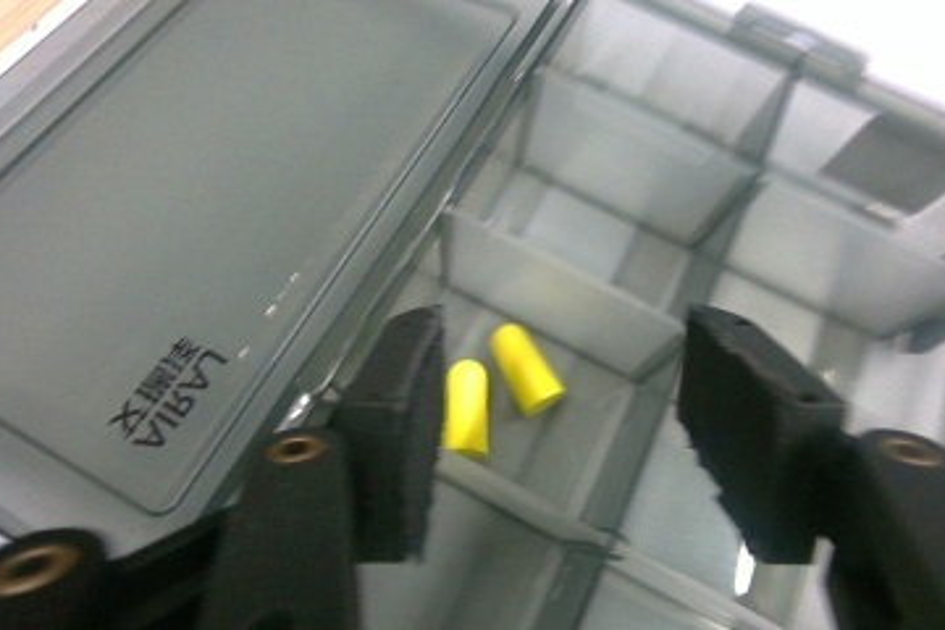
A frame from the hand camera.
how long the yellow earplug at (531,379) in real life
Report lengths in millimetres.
24

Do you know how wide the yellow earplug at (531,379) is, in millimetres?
12

